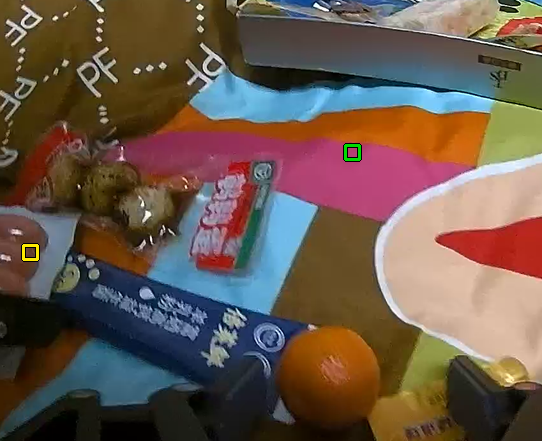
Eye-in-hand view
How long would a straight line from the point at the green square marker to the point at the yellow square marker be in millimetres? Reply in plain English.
Estimated: 158 millimetres.
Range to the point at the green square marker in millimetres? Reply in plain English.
The point at the green square marker sits about 227 millimetres away.
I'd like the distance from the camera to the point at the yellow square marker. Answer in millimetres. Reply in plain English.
192 millimetres, roughly.
